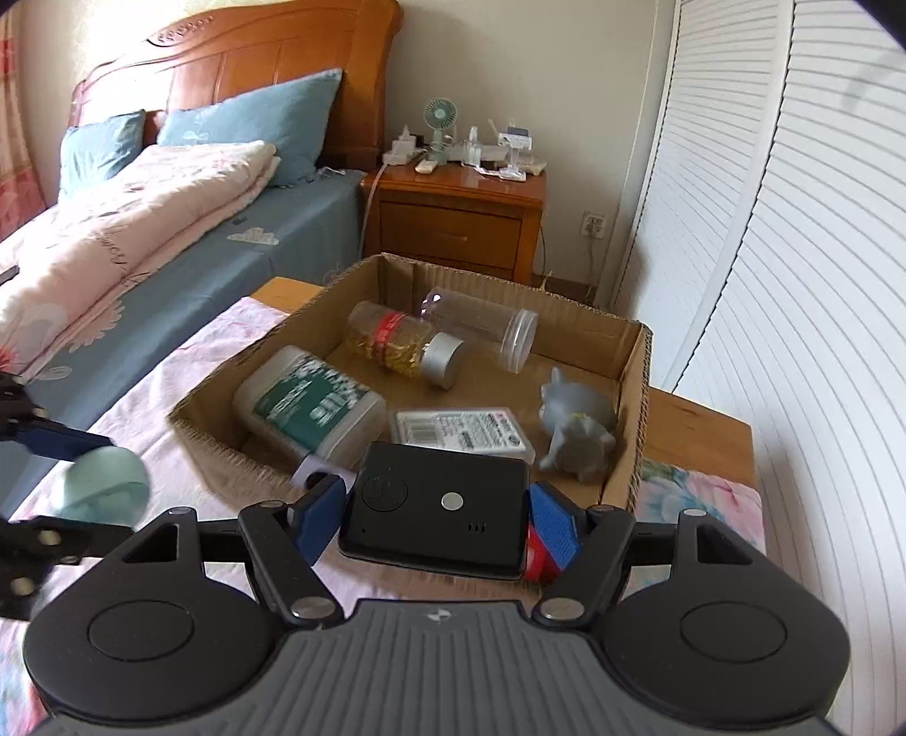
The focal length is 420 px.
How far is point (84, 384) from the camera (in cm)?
44.3
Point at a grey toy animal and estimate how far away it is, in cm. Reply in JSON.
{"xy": [578, 439], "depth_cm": 23.6}
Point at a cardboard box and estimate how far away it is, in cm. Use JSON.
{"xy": [639, 397], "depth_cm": 25.0}
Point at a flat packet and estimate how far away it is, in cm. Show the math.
Location: (465, 433)
Opposite edges: (395, 416), (529, 439)
Size in the image = sqrt((529 - 395)**2 + (439 - 416)**2) = 136 px
Actual size ~ 8.8 cm
Depth = focal length * actual size / size in the image = 420 * 8.8 / 136 = 27.2 cm
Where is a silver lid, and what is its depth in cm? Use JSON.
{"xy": [443, 360], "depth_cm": 29.9}
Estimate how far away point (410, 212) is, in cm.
101.9
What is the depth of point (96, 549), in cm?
12.1
